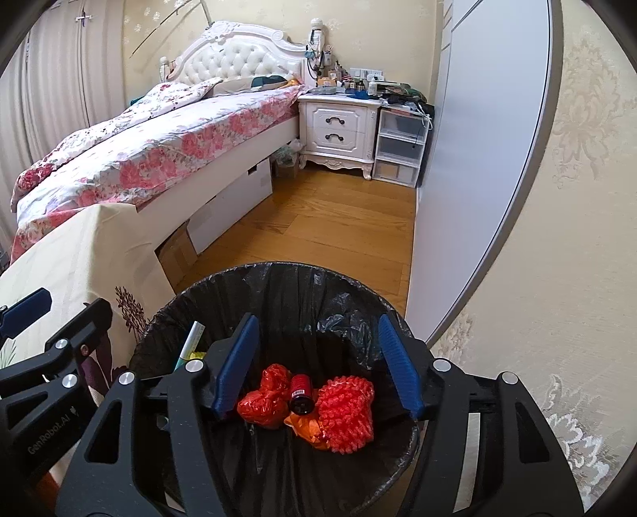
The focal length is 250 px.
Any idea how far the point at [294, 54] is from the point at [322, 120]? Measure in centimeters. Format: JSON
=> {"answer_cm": 72.8}
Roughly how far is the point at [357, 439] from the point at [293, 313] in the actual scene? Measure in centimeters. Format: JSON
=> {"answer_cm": 14.5}
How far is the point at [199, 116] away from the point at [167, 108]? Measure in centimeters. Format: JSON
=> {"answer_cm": 70.8}
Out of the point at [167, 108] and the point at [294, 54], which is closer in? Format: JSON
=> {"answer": "point at [167, 108]"}
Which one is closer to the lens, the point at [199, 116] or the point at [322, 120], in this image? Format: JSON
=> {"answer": "point at [199, 116]"}
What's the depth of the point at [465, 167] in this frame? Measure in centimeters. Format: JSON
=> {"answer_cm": 47.8}
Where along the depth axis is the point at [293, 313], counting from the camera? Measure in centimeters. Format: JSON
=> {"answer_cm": 25.7}
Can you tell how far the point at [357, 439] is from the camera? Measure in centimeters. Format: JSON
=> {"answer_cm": 15.3}
